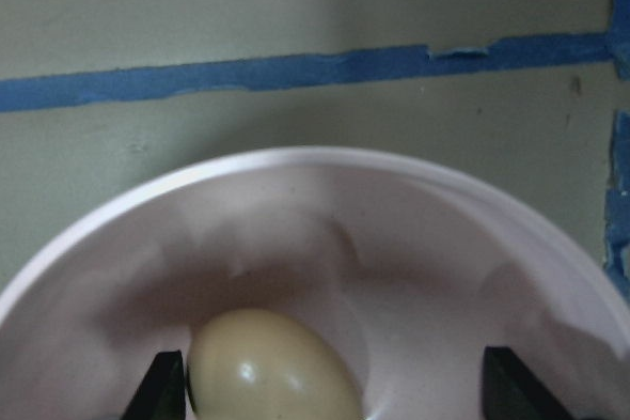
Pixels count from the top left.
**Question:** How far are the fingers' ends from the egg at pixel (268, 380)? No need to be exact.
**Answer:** Approx. 3 centimetres

